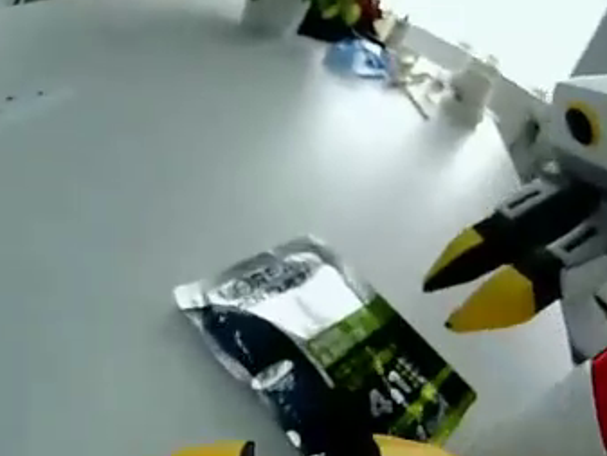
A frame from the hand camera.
Question: What's farther from the viewpoint: the spot at pixel (328, 300) or the spot at pixel (256, 170)?
Answer: spot at pixel (256, 170)

Question: Does the gap between the lens and the spot at pixel (391, 334) exceed 10 centimeters? Yes or no?
Answer: Yes

Question: Please report the distance between the lens and the spot at pixel (384, 373). (Unit: centimetres) Roughly is fine.
Answer: 20

